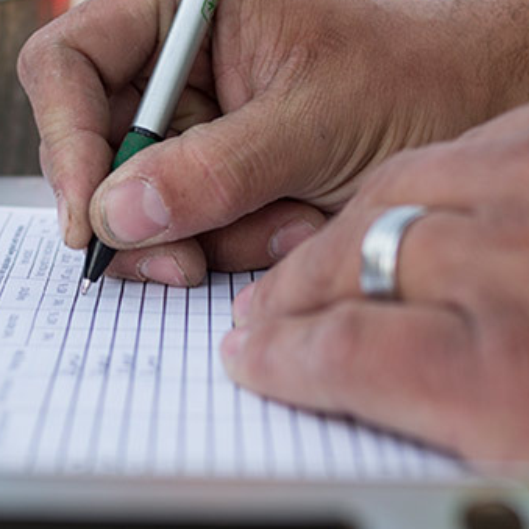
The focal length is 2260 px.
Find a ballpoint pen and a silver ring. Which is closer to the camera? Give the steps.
Ballpoint pen: pixel (191, 21), depth ≈ 58.4 cm
Silver ring: pixel (386, 250), depth ≈ 46.2 cm
Depths: 46.2 < 58.4
Answer: silver ring
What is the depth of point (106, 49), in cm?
59.6
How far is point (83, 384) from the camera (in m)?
0.479
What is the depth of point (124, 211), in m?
0.544
